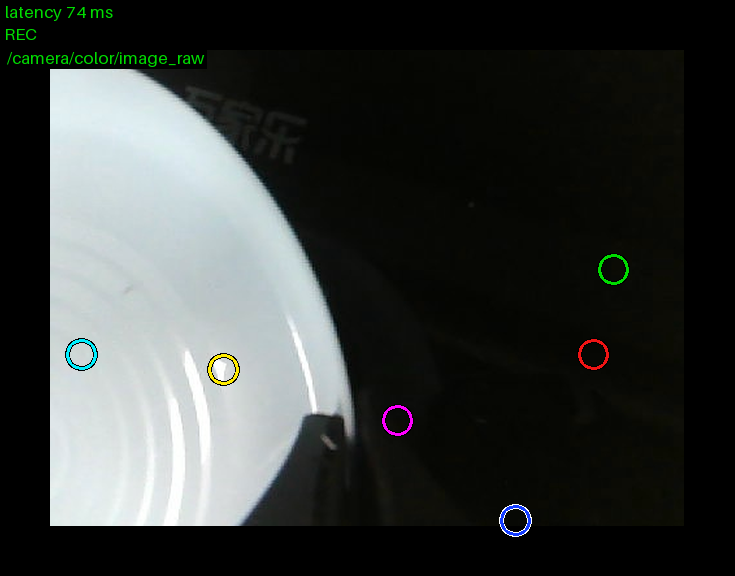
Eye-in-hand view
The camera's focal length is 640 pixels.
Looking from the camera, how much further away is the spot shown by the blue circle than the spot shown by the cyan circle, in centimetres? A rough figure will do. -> 3
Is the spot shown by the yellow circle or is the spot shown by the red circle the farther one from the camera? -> spot shown by the red circle
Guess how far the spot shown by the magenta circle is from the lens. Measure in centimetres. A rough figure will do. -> 17
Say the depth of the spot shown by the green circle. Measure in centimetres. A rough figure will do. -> 17
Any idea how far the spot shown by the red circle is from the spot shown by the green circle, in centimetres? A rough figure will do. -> 2
